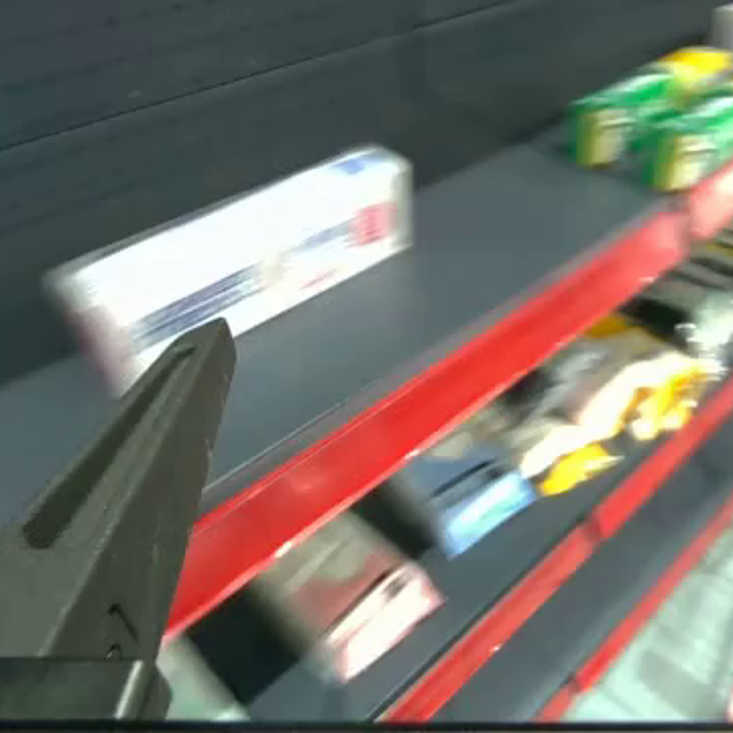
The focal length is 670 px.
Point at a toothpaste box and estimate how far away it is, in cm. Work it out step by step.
Location: (231, 263)
Edges: (81, 333), (407, 175)
Span in the image = √((407 - 81)² + (333 - 175)²) = 362 px
Actual span ≈ 20.5 cm
Distance = focal length · actual span / span in the image = 670 · 20.5 / 362 = 37.9 cm
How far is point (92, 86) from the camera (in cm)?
48.4
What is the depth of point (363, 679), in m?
0.656
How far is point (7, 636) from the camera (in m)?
0.071
